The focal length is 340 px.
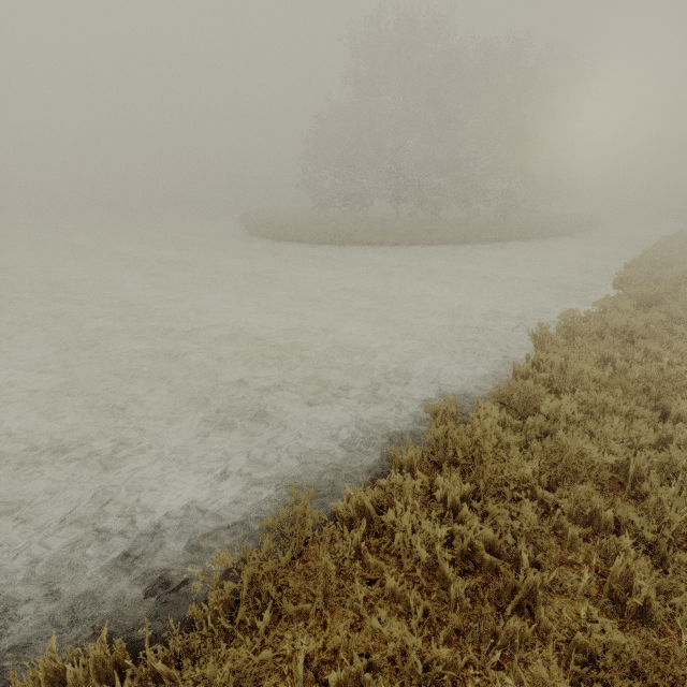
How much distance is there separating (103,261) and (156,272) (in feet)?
15.7

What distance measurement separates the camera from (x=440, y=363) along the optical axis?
7.26m

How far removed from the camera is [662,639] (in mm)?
2635

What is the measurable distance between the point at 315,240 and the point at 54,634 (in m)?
22.6

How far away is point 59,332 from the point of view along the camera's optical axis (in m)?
9.10

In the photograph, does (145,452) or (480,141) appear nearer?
(145,452)

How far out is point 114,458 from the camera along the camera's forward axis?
4750 mm

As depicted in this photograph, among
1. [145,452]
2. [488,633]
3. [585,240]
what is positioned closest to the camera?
[488,633]

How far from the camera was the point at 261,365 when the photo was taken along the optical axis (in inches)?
293

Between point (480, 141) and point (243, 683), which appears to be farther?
point (480, 141)

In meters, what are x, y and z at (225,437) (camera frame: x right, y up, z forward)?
(-1.75, -1.40, 5.12)

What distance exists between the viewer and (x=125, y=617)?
2.79 meters

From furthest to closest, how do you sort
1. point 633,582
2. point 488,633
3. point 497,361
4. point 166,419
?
point 497,361, point 166,419, point 633,582, point 488,633

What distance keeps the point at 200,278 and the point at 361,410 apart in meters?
11.7

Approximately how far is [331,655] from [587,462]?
10.6 feet

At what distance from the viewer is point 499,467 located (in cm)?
367

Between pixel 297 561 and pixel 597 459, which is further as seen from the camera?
pixel 597 459

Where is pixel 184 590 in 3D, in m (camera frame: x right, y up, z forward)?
(-1.39, -2.15, 2.99)

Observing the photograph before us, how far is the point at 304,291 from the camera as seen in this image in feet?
42.5

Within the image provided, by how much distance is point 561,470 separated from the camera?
3.82 metres
